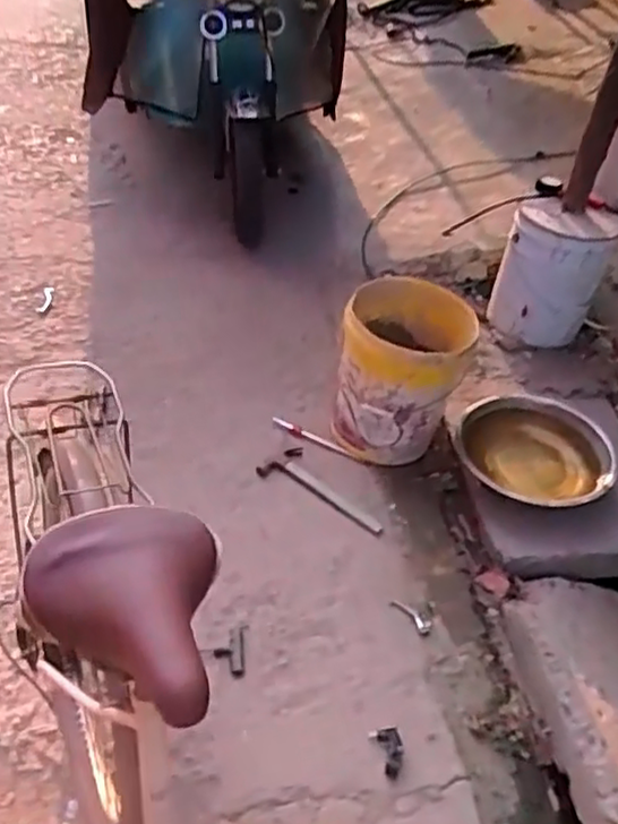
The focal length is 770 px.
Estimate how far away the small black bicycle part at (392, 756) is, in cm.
142.4
